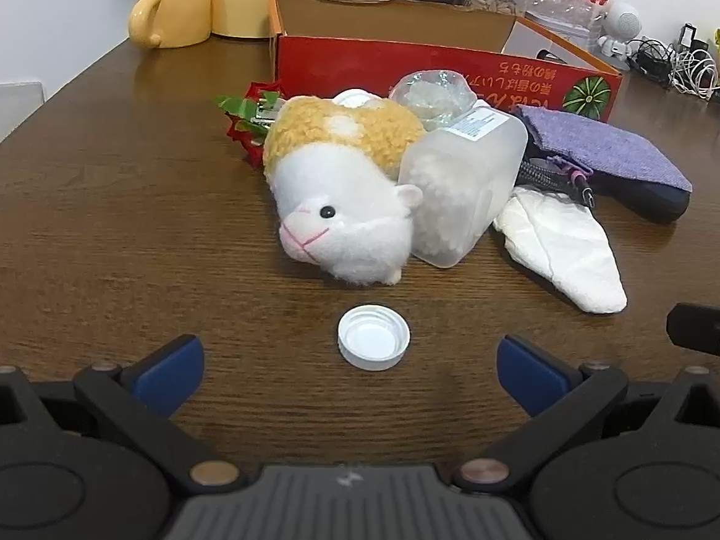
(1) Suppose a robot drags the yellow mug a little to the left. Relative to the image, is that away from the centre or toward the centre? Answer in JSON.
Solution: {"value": "away from the centre"}
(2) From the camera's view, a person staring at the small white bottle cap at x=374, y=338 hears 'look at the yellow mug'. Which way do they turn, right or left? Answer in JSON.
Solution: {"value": "left"}
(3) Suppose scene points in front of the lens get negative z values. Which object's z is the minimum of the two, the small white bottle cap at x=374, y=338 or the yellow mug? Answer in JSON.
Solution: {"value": "the yellow mug"}
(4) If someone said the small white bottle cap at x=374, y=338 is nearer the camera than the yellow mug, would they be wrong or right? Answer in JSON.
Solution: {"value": "right"}
